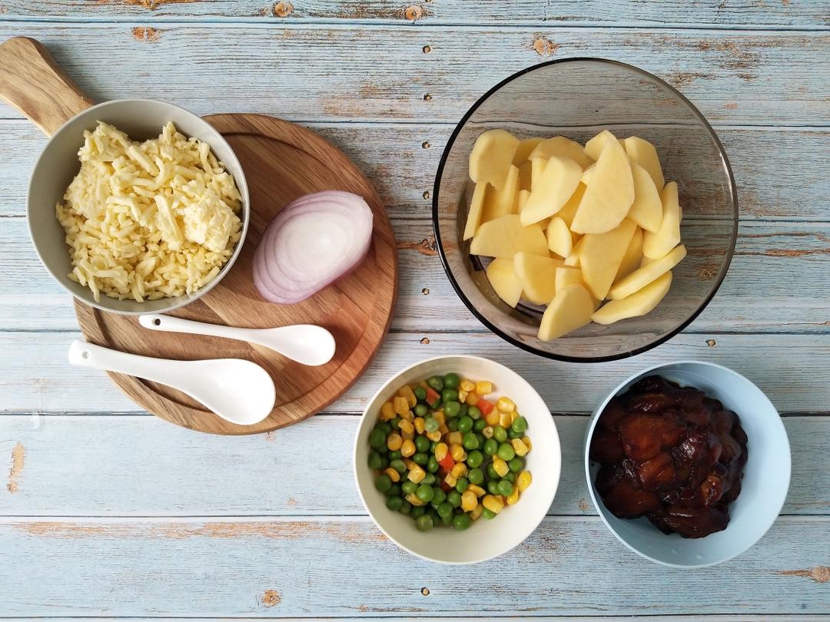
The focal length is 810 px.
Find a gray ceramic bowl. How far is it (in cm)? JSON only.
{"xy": [68, 167], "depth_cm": 51.1}
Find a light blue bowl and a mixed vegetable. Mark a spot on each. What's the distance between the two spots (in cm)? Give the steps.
Light blue bowl: pixel (755, 478), depth ≈ 56.4 cm
Mixed vegetable: pixel (449, 452), depth ≈ 56.7 cm
Difference in the image plane ≈ 21.2 cm
Depth difference = 56.7 − 56.4 = 0.3 cm
Straight-line distance = √(difference in the image plane² + depth difference²) = √(21.2² + 0.3²) = 21.2 cm
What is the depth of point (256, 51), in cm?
57.1
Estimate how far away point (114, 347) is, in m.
0.551
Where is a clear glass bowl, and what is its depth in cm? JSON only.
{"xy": [579, 120], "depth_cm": 53.9}
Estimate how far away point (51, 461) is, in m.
0.579
